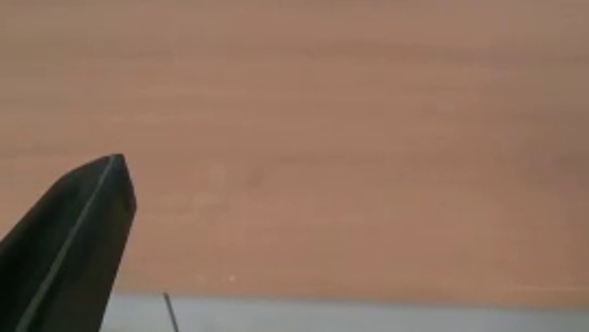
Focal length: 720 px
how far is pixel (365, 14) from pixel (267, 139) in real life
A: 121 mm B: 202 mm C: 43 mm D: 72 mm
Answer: B
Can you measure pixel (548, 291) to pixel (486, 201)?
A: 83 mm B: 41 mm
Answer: A
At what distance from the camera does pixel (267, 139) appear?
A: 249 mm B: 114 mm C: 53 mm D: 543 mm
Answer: D
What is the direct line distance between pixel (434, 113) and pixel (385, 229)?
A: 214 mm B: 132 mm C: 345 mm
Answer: B
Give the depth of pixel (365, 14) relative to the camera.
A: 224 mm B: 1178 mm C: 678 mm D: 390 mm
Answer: C
